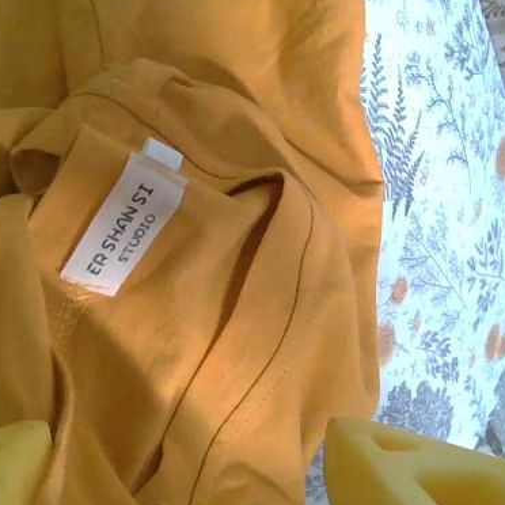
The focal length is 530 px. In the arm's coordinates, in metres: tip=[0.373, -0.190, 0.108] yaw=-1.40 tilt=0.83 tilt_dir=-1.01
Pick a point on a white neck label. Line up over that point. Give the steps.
White neck label: pixel (128, 223)
Where the gripper would land: (55, 375)
Gap right in the image ≈ 0.024 m
Gap up in the image ≈ 0.034 m
Image right, in the arm's axes = (cos(yaw), sin(yaw)) = (cos(-1.40), sin(-1.40)) = (0.170, -0.985)
Image up, in the arm's axes = (-sin(yaw), cos(yaw)) = (0.985, 0.170)
Move = gap right · image right + gap up · image up = 0.024 · (0.170, -0.985) + 0.034 · (0.985, 0.170) = (0.038, -0.018) m
Target = tip + move = (0.373, -0.190) + (0.038, -0.018) = (0.411, -0.208) m
Length of the move = √(0.038² + (-0.018)²) = 0.042 m
Lined up to begin with (within 0.02 m)? 0.042 ≥ 0.02, so no
